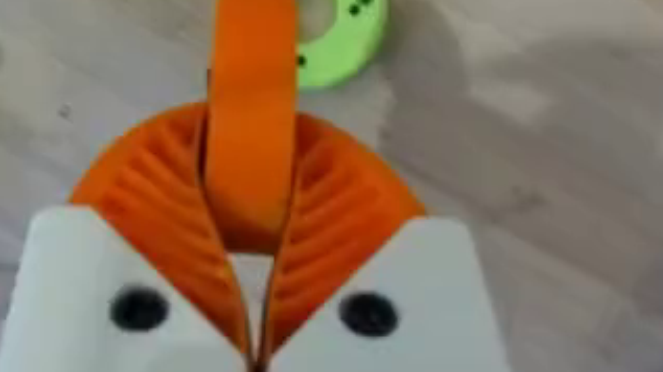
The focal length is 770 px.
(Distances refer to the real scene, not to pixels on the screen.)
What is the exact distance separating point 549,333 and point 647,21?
173 mm

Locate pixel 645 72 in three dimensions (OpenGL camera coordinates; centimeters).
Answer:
(16.1, 6.0, -41.7)

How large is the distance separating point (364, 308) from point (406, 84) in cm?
32.1

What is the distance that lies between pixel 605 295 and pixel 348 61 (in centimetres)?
18.5

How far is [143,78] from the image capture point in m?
0.456

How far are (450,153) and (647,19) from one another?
4.75 inches

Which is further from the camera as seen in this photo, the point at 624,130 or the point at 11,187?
the point at 11,187

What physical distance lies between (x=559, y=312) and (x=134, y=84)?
0.902 ft

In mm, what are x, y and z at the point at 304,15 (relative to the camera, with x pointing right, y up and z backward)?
(-16, 97, -431)

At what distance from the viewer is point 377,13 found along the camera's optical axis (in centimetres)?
41.1

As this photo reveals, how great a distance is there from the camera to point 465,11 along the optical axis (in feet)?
1.393

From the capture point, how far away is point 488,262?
44.2cm

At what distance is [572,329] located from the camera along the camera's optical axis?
0.440m

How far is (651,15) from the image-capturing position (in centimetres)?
41.3

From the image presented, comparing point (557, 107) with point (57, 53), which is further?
point (57, 53)

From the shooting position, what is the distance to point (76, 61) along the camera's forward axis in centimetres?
46.1

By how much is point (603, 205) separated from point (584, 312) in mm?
58

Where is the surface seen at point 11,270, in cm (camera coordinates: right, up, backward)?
(-21.0, -5.6, -48.8)

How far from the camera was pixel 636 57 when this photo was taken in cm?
41.7

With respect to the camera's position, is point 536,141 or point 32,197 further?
point 32,197

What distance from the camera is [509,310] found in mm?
444
